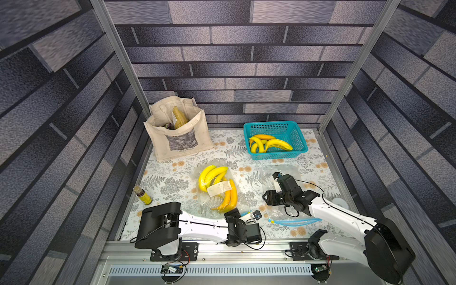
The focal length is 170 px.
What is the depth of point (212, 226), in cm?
51.1
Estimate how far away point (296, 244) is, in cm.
77.1
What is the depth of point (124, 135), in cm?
90.0
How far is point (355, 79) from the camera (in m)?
0.936
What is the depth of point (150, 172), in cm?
101.5
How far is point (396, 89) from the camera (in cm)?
69.8
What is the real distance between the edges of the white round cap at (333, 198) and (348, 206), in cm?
7.3
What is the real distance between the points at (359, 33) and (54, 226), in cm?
142.3
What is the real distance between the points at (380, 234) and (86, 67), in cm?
107.9
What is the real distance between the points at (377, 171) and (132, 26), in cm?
130.0
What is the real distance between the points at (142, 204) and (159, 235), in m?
0.549
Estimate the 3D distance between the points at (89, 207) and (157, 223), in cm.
42.0
